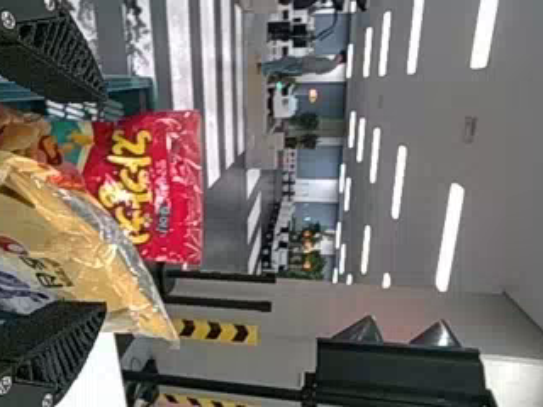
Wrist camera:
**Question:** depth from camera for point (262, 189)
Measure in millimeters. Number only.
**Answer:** 9415

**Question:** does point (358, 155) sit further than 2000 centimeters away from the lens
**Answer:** No

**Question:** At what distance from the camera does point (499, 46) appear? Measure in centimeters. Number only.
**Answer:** 328.3

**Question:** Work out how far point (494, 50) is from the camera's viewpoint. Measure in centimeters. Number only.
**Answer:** 336.5

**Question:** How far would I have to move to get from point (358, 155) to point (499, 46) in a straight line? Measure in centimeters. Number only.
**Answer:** 765.8

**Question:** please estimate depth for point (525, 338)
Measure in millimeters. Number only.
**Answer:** 2532

